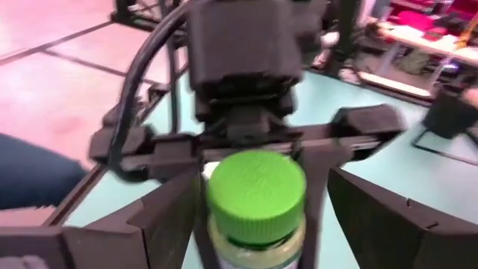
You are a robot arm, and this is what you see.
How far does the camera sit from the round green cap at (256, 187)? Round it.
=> Roughly 0.10 m.
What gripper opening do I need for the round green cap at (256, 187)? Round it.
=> Close to 0.04 m.
